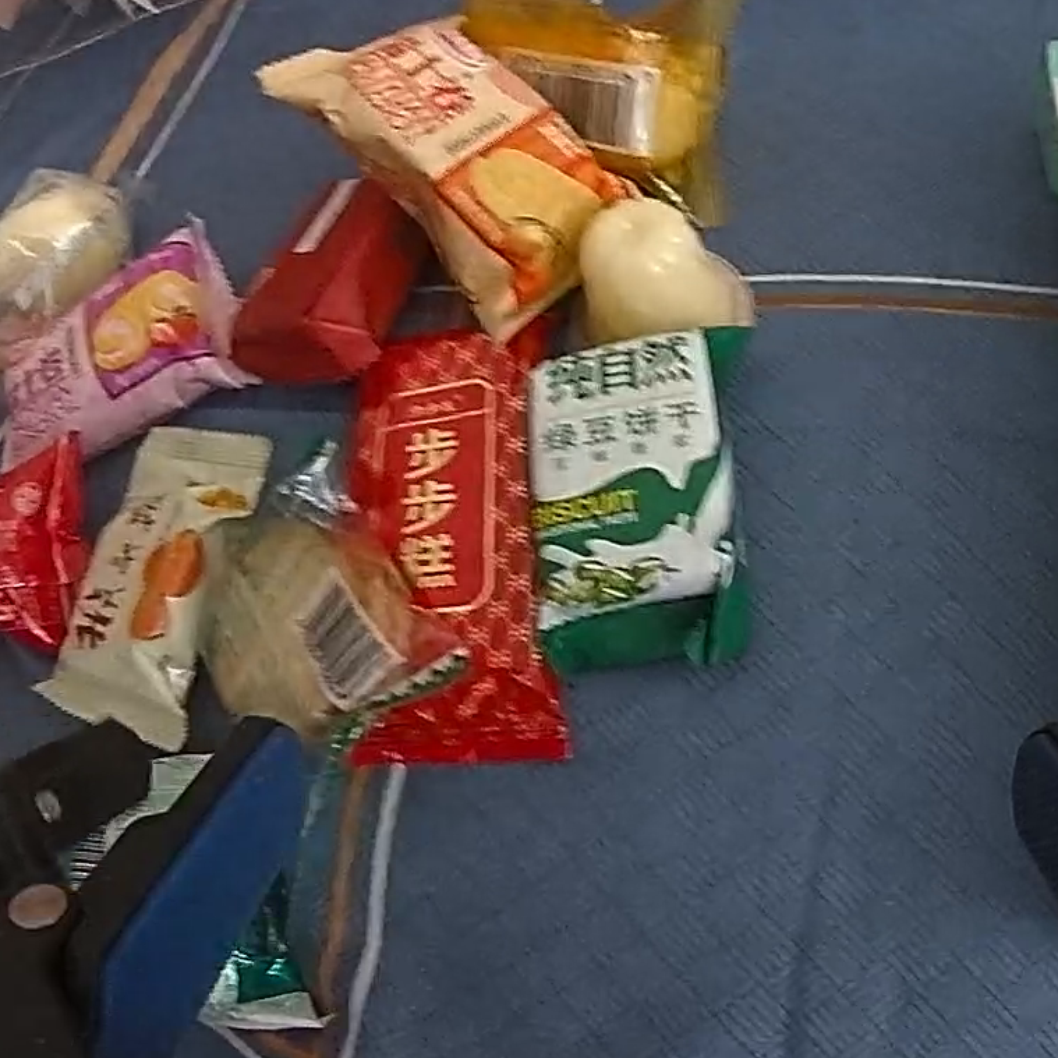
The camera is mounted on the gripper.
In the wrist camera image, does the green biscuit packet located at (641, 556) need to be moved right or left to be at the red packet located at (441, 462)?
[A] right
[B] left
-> [B] left
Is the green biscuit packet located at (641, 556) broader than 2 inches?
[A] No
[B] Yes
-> [A] No
